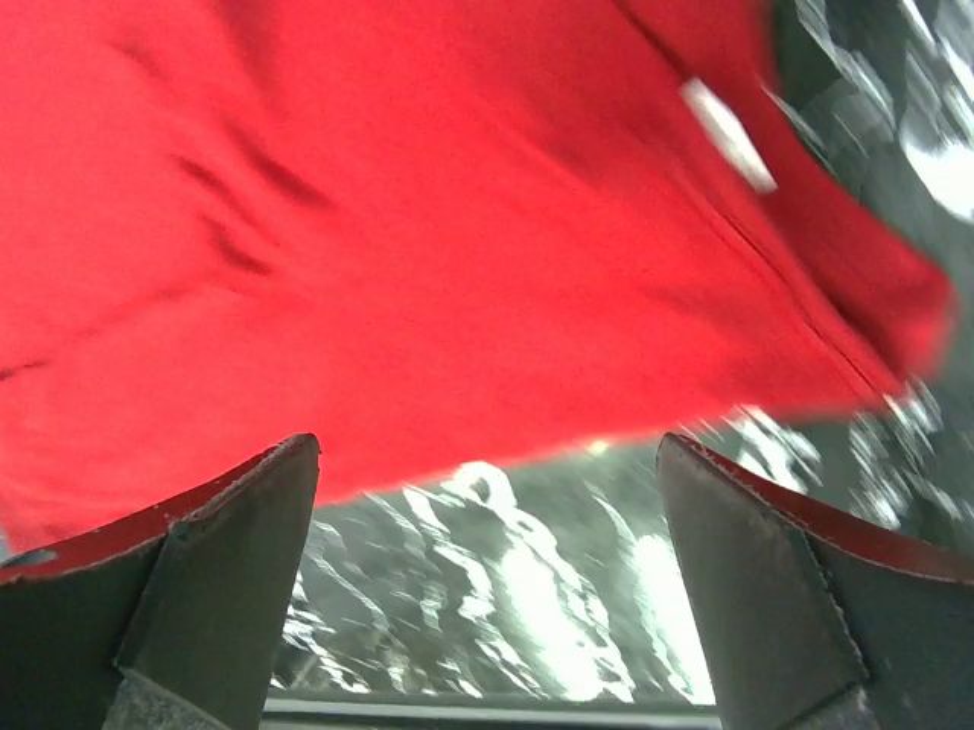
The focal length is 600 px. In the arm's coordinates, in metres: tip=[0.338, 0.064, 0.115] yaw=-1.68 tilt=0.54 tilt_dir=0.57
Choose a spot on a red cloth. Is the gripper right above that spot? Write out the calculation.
Red cloth: pixel (431, 234)
Going straight down, the gripper lands at: (579, 312)
Offset right in the picture: about -0.061 m
Offset up in the picture: about 0.026 m
Picture right, in the arm's axes = (cos(yaw), sin(yaw)) = (cos(-1.68), sin(-1.68)) = (-0.109, -0.994)
Picture up, in the arm's axes = (-sin(yaw), cos(yaw)) = (0.994, -0.109)
Move = offset right * picture right + offset up * picture up = -0.061 * (-0.109, -0.994) + 0.026 * (0.994, -0.109) = (0.032, 0.058) m
Goal = tip + move = (0.338, 0.064) + (0.032, 0.058) = (0.370, 0.122) m
Length of the move = sqrt(0.032^2 + 0.058^2) = 0.066 m
Lined up (within 0.02 m)? 0.066 >= 0.02, so no
